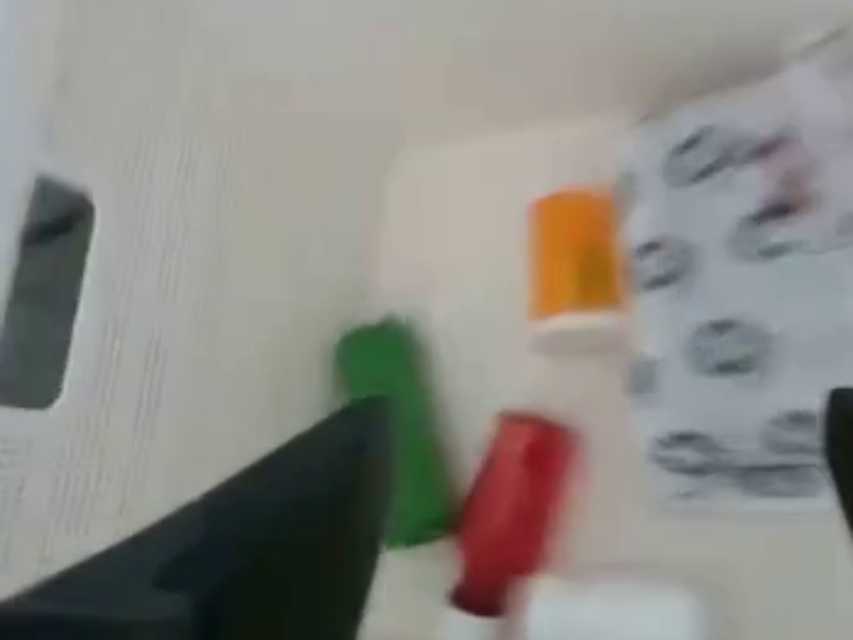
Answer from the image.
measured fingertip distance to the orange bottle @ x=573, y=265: 9 inches.
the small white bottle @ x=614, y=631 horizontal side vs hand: Right.
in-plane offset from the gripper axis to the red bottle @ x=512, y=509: It's 1 inch to the left and 6 inches down in the gripper's frame.
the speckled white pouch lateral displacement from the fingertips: 3 inches to the right.
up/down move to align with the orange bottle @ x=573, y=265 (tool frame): Move the gripper 2 inches down.
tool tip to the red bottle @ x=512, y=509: 9 inches.
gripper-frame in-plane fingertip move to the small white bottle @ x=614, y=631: 1 inch to the right, then 7 inches down.
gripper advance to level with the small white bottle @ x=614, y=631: 6 inches.
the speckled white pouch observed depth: 12 inches.
